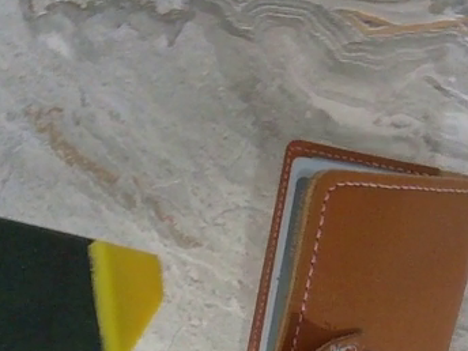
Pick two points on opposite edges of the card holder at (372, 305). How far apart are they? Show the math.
True span ≈ 7.8 cm
Opposite edges: (261, 278), (454, 326)
Span in the image = √((454 - 261)² + (326 - 278)²) = 199 px
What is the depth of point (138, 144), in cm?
24.6
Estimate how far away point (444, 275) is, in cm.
16.5
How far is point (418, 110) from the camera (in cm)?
18.9
